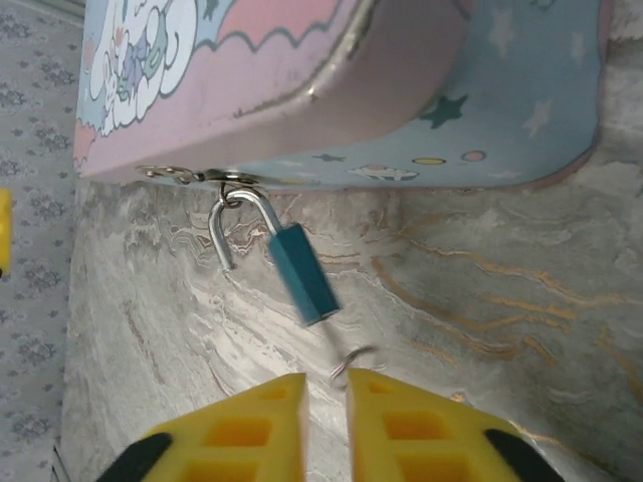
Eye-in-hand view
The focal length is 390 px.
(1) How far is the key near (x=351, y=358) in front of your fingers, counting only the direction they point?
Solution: 1.4 in more.
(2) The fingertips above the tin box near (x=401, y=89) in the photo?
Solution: No.
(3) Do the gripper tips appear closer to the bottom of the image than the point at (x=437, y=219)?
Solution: Yes.
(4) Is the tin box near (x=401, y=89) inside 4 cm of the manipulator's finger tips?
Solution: No
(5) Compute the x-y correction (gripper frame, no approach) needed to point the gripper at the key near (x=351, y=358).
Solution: Move 0.3 in to the right and 1.0 in down.
